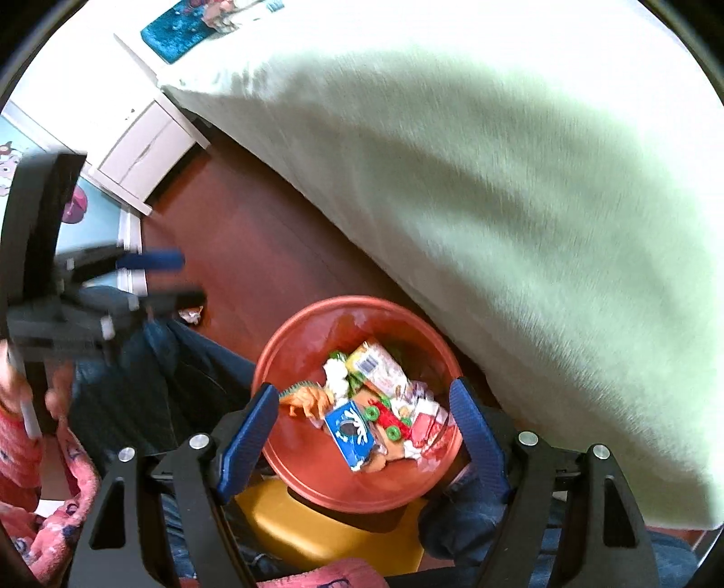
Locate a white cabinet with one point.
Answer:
(140, 154)

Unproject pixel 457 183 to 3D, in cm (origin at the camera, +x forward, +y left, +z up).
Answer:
(9.8, -3.7, 5.2)

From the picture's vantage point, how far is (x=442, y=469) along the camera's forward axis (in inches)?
8.80

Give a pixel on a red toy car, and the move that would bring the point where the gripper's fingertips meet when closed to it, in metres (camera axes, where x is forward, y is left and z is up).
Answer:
(385, 419), offset (0.233, -0.028, -0.106)

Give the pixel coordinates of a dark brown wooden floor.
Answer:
[254,244]

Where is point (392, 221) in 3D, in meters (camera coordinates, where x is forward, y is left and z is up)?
(0.166, -0.018, 0.058)

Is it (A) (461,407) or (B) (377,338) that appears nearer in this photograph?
(A) (461,407)

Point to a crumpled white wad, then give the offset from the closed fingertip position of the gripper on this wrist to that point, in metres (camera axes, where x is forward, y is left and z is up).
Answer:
(336, 378), offset (0.261, 0.041, -0.055)

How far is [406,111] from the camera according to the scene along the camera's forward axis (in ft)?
0.299

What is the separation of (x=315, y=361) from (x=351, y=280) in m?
0.261

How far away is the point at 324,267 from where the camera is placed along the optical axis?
0.651 meters

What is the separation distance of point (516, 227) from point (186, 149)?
5.418ft

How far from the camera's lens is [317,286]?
63.8cm

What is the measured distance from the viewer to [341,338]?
1.297ft

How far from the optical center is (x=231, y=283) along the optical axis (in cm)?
73.8

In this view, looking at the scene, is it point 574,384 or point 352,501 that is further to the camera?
point 352,501

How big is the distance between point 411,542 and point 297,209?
0.809 m

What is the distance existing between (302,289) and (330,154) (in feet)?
1.634

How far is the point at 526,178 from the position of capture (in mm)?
72

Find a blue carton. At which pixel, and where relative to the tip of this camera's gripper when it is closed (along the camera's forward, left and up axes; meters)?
(351, 434), offset (0.197, 0.017, -0.114)

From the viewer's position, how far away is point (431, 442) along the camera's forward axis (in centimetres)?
34.6

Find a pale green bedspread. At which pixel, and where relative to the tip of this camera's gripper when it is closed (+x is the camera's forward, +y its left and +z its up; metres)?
(521, 204), offset (-0.050, -0.053, 0.075)
